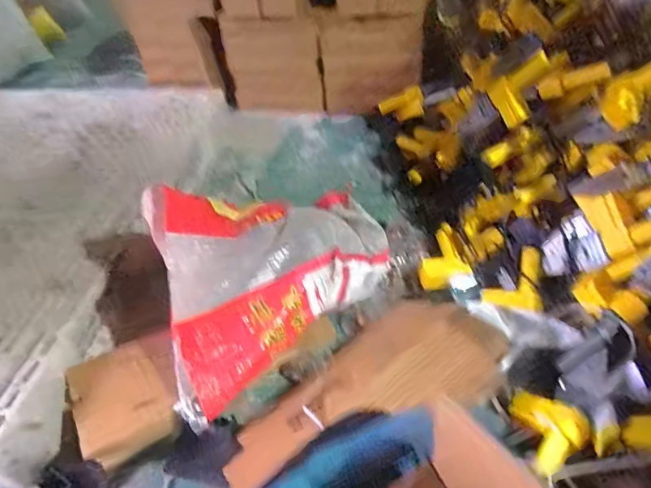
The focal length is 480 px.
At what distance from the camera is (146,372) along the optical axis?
920 millimetres

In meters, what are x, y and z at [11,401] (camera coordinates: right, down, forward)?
(-0.537, 0.270, 0.833)

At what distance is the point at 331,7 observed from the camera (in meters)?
1.661

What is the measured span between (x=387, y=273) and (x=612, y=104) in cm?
56.4

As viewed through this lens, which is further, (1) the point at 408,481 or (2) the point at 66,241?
(2) the point at 66,241

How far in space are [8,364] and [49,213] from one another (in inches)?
17.70

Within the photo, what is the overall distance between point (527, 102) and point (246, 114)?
1011mm

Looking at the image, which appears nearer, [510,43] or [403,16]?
[510,43]

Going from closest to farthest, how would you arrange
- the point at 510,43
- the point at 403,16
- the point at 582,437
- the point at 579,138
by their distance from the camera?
1. the point at 582,437
2. the point at 579,138
3. the point at 510,43
4. the point at 403,16

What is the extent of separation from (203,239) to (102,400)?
35.5 centimetres

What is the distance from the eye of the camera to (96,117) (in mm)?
1631

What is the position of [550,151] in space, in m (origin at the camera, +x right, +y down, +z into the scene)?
(0.512, -0.210, 1.074)

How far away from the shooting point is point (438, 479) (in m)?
0.244

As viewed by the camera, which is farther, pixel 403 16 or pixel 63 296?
pixel 403 16

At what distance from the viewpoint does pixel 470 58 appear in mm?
1427

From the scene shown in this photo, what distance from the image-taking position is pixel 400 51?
174.5cm

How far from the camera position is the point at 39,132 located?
5.539 ft

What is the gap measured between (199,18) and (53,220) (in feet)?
3.421

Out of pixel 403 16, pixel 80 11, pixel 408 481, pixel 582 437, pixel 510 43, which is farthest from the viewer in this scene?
pixel 80 11

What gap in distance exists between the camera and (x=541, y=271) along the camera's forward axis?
99.5 cm

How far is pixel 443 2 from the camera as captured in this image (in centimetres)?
205.3

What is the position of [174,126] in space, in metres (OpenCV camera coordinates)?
(-0.523, -0.408, 1.676)

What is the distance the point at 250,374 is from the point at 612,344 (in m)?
0.629
